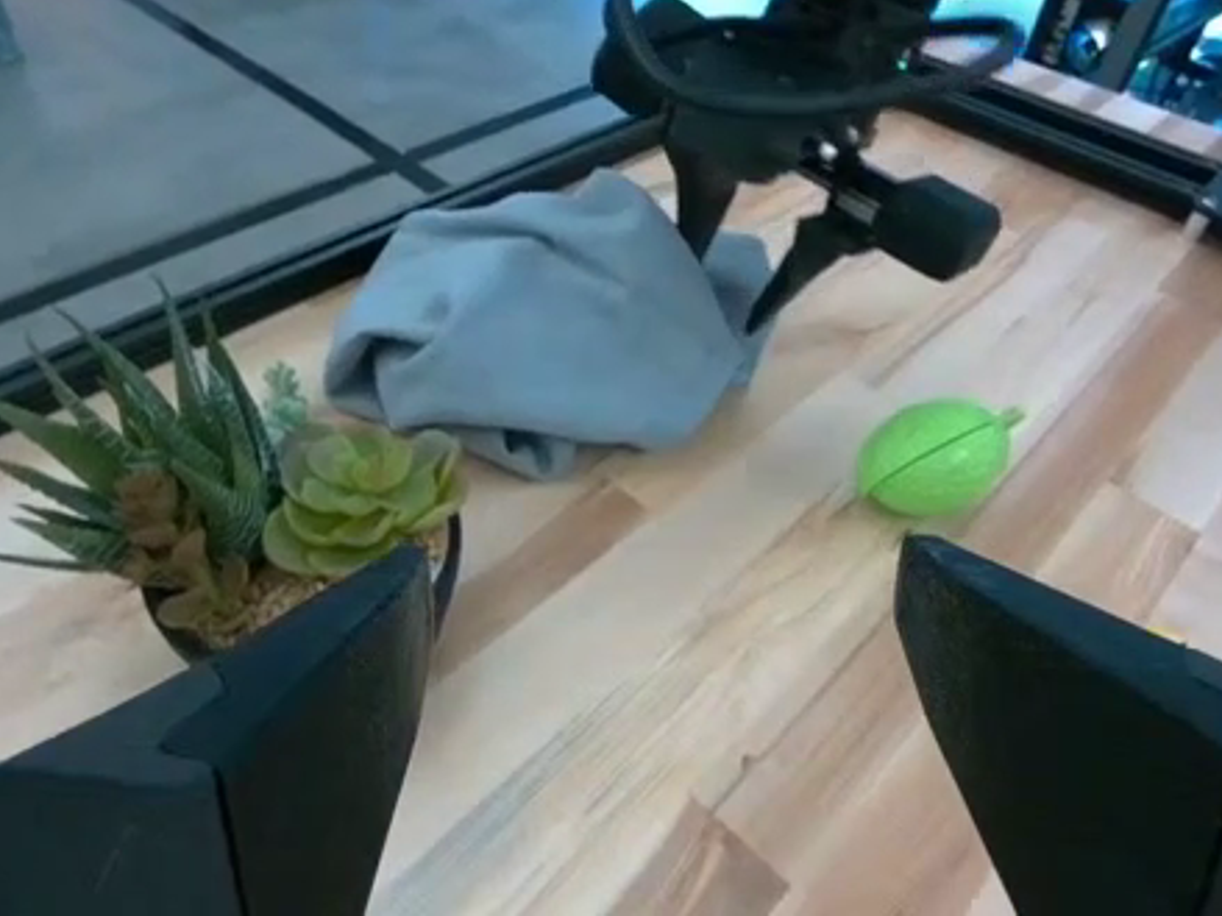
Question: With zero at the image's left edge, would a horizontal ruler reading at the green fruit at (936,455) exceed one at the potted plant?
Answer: yes

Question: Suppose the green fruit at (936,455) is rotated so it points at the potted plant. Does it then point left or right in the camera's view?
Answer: left

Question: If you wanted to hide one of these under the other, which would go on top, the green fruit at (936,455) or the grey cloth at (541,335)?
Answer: the grey cloth

